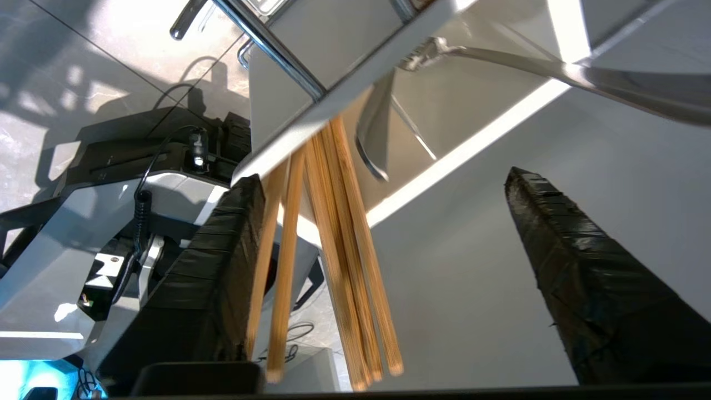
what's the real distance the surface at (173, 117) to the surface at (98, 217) 25.5 cm
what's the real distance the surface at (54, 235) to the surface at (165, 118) 28.2 cm
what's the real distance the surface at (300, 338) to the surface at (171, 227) 101.6 cm
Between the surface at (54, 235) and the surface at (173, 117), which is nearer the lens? the surface at (54, 235)
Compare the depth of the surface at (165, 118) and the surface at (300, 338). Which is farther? the surface at (300, 338)
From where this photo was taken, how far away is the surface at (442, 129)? 19.5 cm
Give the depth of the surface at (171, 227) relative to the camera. 60.6 cm
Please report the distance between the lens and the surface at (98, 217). 55.1 cm
